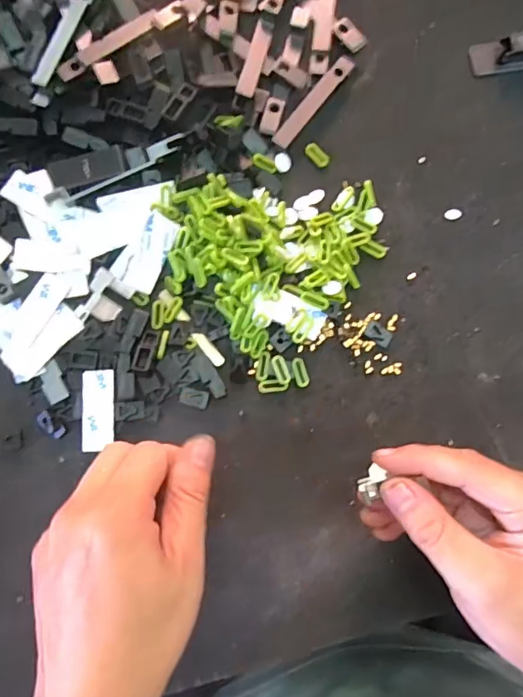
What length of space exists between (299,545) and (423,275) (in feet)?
0.65

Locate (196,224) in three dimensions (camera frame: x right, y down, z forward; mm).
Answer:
(-43, -81, 315)

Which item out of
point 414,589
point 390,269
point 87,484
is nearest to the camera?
point 87,484

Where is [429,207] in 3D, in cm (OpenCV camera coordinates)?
(11.8, -9.9, 33.9)

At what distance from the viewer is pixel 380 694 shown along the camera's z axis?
0.34m

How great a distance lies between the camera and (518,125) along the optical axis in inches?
13.60

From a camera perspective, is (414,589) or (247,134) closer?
(414,589)

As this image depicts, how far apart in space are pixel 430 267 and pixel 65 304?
249mm

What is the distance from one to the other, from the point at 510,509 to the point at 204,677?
20.6cm

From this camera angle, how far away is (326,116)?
0.35m

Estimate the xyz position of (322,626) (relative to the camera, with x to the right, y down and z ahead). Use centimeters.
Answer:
(3.8, 17.4, 30.1)

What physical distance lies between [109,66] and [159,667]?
35.2 centimetres

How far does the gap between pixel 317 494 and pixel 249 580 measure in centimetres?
6.8

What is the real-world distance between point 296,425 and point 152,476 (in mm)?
107

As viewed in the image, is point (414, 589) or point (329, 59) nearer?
point (414, 589)

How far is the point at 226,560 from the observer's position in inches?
11.96

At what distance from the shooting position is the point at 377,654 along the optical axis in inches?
13.99

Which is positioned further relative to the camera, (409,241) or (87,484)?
(409,241)

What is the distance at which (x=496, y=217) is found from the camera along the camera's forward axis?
335 mm

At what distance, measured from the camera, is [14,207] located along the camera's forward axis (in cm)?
32.7

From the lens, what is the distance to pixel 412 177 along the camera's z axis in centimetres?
34.3

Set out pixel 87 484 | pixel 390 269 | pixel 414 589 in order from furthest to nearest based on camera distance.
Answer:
pixel 390 269 → pixel 414 589 → pixel 87 484

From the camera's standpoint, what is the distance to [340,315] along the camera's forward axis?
0.33 m
